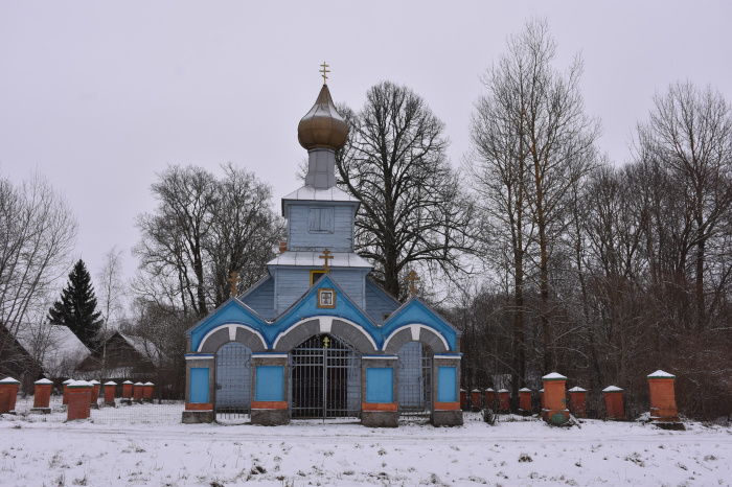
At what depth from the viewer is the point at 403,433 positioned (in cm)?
1566

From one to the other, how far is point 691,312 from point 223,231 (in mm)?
21745

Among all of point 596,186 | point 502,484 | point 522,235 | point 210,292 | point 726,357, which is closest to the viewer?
point 502,484

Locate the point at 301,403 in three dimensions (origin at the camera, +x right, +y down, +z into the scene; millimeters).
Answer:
(-1989, 4963, 19562)

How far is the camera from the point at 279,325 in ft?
57.9

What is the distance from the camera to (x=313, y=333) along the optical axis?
17516 mm

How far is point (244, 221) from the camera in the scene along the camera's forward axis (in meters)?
33.5

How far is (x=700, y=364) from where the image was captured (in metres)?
18.1

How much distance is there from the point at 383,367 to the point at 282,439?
440 cm

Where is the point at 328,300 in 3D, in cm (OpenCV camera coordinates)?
(-104, 160, 1775)

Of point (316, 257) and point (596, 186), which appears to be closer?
point (316, 257)

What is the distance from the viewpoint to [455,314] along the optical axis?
112ft

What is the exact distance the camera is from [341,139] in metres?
24.0

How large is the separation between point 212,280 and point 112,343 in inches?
552

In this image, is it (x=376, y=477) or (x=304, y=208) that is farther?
(x=304, y=208)

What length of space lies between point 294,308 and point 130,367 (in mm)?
24927

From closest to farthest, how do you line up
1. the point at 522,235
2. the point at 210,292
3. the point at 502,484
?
1. the point at 502,484
2. the point at 522,235
3. the point at 210,292

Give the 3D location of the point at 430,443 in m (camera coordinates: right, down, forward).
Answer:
(1.36, 4.22, 13.34)

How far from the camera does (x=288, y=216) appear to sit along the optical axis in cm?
2252

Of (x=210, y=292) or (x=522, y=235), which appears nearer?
(x=522, y=235)

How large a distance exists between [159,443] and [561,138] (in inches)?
612

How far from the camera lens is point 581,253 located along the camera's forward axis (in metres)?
25.1

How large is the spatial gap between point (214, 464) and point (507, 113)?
51.4 ft
